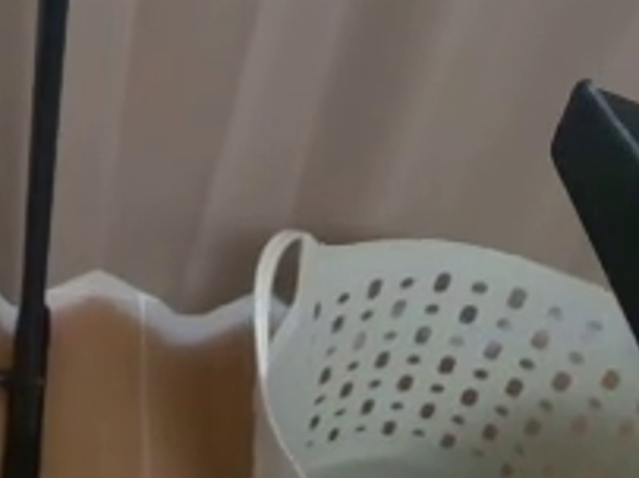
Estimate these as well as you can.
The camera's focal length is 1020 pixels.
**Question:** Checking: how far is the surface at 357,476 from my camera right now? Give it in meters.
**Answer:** Roughly 1.150m from the viewpoint.

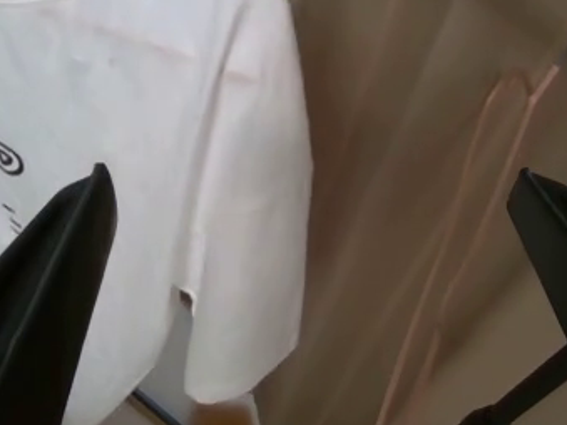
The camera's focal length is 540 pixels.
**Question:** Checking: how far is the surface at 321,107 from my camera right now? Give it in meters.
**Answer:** Roughly 0.723m from the viewpoint.

